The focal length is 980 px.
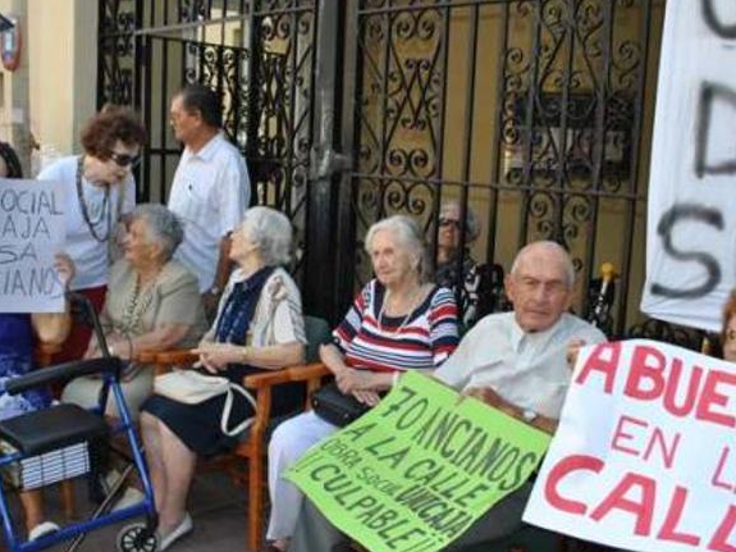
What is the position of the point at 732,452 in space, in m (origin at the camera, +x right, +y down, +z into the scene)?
(0.90, 0.44, 2.42)

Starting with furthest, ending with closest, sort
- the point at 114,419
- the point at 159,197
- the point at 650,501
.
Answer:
1. the point at 159,197
2. the point at 114,419
3. the point at 650,501

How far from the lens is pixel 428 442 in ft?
9.91

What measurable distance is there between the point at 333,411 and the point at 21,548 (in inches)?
46.0

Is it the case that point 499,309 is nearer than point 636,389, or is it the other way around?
point 636,389

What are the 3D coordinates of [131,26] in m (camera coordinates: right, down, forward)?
(-1.59, -1.68, 6.56)

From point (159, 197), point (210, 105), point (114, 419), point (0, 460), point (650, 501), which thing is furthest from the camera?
point (159, 197)

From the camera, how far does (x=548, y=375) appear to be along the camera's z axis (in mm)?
3122

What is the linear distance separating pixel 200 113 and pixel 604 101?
1.99 m

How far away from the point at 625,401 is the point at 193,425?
1833 mm

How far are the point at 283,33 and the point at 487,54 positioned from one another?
2.00 m

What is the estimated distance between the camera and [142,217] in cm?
412

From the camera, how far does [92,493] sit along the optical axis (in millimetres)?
4133

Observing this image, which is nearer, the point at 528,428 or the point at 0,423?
the point at 528,428

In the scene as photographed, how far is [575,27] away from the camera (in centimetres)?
381

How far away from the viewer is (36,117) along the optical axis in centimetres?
860

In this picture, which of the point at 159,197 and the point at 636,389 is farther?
the point at 159,197

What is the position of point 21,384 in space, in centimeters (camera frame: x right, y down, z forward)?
(-120, 37, 335)

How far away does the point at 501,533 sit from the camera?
286 cm

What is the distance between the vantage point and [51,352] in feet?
13.4

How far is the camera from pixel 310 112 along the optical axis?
16.4ft

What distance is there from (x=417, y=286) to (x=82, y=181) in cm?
160

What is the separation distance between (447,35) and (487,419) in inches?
79.2
